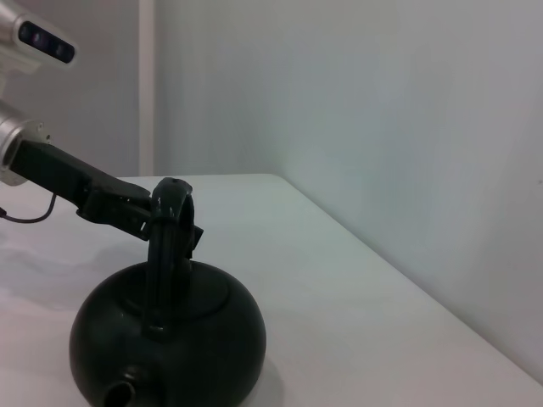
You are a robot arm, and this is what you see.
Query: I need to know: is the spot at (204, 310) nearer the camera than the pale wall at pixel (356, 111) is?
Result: Yes.
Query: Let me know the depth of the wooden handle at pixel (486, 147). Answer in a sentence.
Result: I can't spot any wooden handle.
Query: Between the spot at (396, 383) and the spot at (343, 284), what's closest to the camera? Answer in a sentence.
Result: Of the spot at (343, 284) and the spot at (396, 383), the one nearer the lens is the spot at (396, 383).
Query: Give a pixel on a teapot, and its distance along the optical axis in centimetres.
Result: (170, 343), 30.4 centimetres
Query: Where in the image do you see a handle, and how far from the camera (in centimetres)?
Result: (168, 255), 31.9 centimetres
